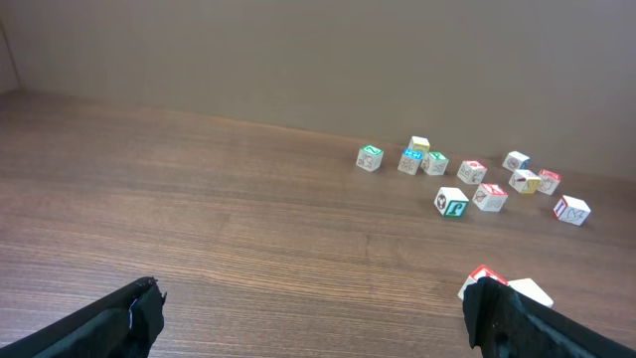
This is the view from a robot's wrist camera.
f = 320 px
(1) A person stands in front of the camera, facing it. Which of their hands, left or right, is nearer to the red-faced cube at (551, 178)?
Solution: left
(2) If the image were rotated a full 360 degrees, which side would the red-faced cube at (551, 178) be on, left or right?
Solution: right
